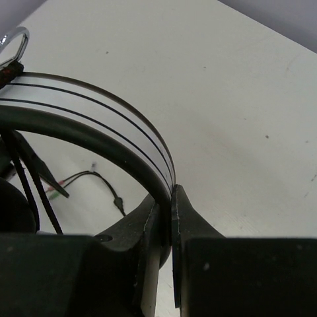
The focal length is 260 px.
(1) In the actual world, the black headband near (88,128) is how far from the point at (145,63)?
Solution: 557 mm.
(2) Depth reading at the black headband near (88,128)?
Solution: 91 mm.
(3) Need depth of the point at (189,141) from the camera.
Solution: 519 mm.
(4) What's the as-the-crow-flies distance from the point at (291,64) to the point at (205,72)?
Solution: 181 mm.
(5) Let me know the depth of the point at (9,193).
Solution: 190 mm.
(6) Check: the point at (232,97) nearer than 900 mm to camera?
Solution: Yes.
(7) How far back is the point at (145,63) relative to the point at (291,64), as seen by the camera?
Solution: 83 mm.
(8) How far are the point at (9,193) and the point at (189,141) from each other?
Solution: 374 mm.
